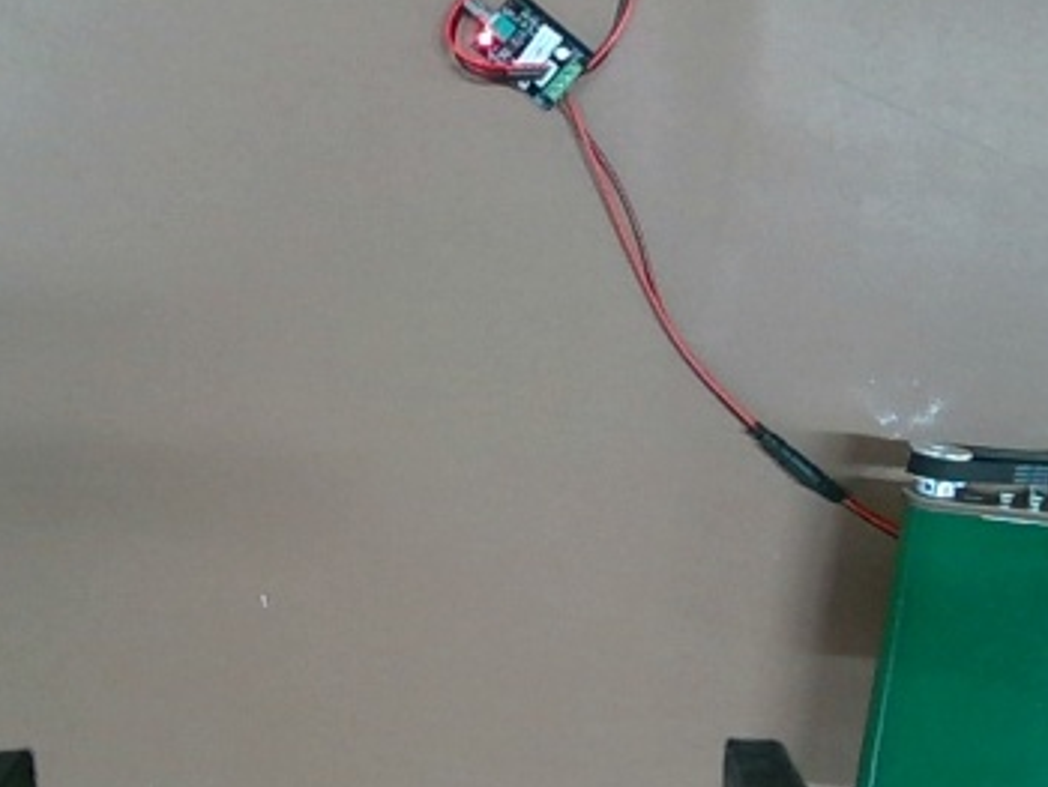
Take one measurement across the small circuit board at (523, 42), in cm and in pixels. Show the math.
Real size ≈ 5.0 cm
Endpoints: (492, 16), (572, 83)
Size in pixels = √((572 − 492)² + (83 − 16)²) = 104 px
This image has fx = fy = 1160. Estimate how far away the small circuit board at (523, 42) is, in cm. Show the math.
Distance from the camera = focal length × real size / size in pixels = 1160 × 5.0 / 104 = 55.8 cm
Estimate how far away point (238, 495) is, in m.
0.59
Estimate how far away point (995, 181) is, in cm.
57.1
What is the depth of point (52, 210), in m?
0.57
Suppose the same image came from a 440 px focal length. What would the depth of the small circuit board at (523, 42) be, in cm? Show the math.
Distance from the camera = focal length × real size / size in pixels = 440 × 5.0 / 104 = 21.2 cm
